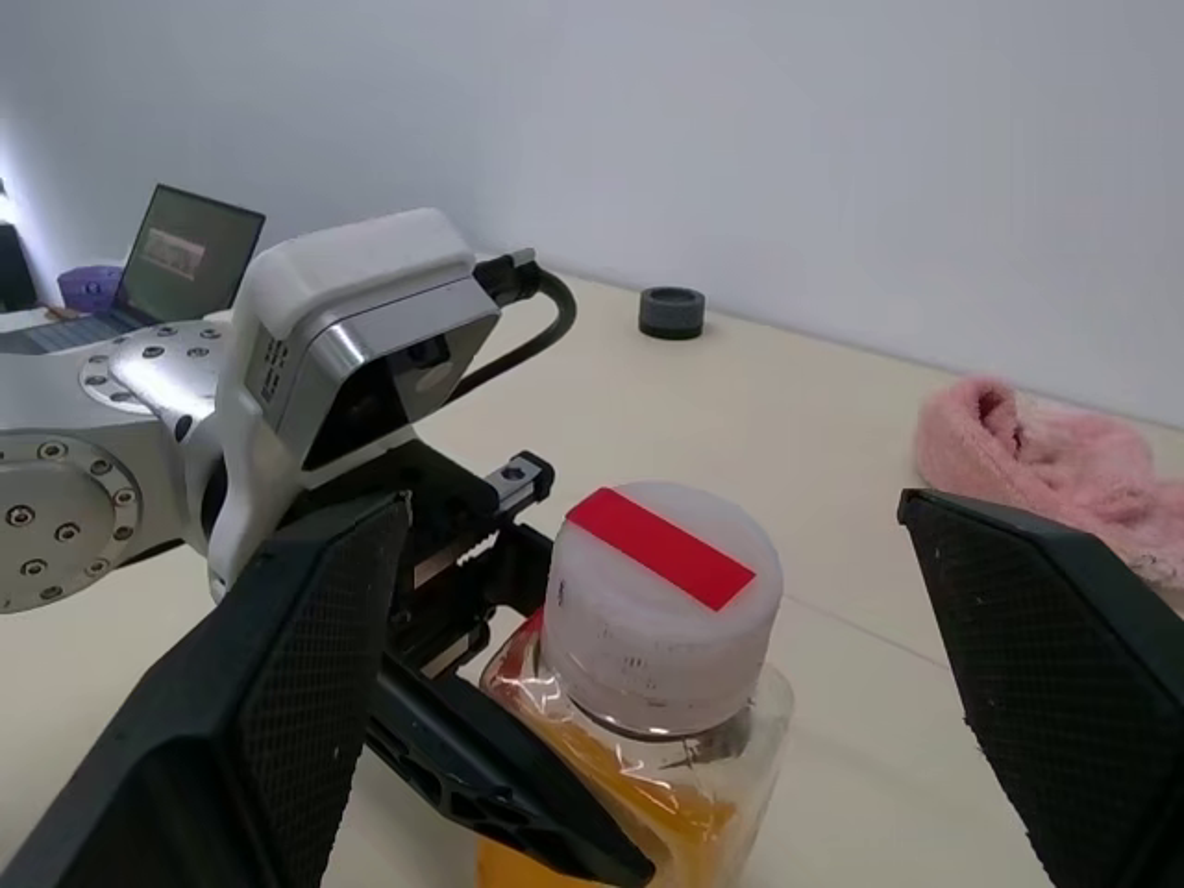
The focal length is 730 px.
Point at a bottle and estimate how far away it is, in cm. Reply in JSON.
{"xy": [639, 676], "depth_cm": 11.8}
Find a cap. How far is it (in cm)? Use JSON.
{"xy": [663, 587], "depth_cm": 11.9}
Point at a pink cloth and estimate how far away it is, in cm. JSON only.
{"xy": [1079, 470], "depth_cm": 41.0}
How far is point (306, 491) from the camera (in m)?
0.173
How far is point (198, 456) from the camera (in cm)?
19.6
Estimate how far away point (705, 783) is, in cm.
12.8
